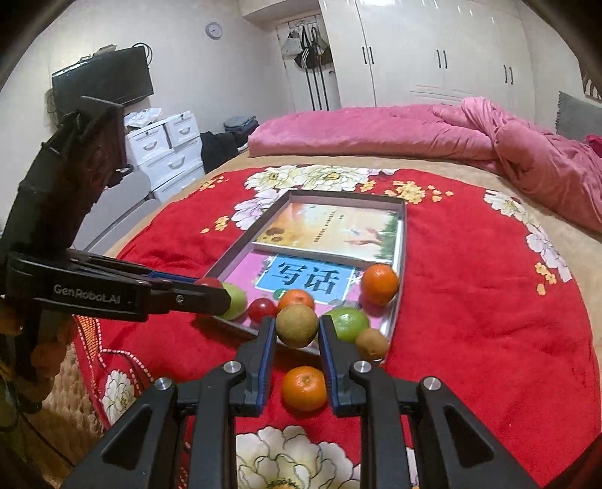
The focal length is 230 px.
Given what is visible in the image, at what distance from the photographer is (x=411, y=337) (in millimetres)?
201

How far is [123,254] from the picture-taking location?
16.64 inches

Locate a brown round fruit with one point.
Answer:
(297, 327)

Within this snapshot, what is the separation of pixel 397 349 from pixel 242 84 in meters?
2.98

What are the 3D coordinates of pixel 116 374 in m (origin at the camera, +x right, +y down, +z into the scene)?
(-0.245, 0.149, 0.211)

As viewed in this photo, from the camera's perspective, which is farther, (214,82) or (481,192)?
(214,82)

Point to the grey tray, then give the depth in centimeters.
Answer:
(401,263), 25.3 centimeters

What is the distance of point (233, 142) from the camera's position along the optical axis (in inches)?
62.92

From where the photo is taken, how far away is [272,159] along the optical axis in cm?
77.6

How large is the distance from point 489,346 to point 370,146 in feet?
2.17

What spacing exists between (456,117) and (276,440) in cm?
120.2

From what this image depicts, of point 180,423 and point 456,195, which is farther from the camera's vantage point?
point 456,195

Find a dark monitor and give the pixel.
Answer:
(102, 81)

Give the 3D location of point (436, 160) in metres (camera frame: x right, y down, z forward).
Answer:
(0.439, -0.327, 0.587)

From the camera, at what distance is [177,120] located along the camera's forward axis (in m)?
1.19

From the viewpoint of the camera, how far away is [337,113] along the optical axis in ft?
2.61

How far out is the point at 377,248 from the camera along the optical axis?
0.973 ft

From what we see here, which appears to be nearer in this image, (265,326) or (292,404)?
(265,326)

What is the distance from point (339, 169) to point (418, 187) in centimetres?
20.8

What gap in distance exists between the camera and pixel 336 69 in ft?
6.10
